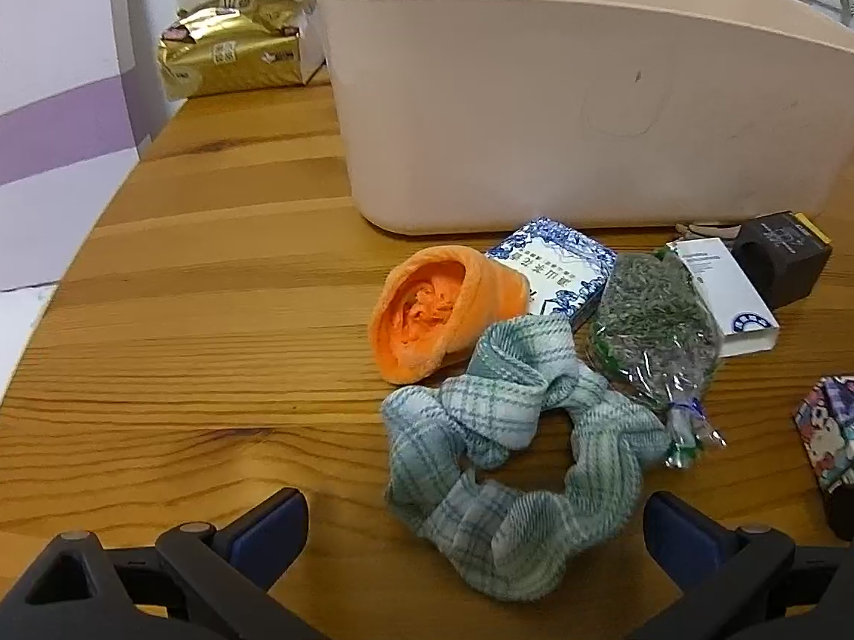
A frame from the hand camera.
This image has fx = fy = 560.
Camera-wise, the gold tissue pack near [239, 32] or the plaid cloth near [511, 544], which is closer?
plaid cloth
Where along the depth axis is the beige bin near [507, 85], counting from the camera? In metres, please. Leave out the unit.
0.188
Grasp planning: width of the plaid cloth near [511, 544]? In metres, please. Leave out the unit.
0.072
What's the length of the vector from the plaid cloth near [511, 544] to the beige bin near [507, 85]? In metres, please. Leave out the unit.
0.158
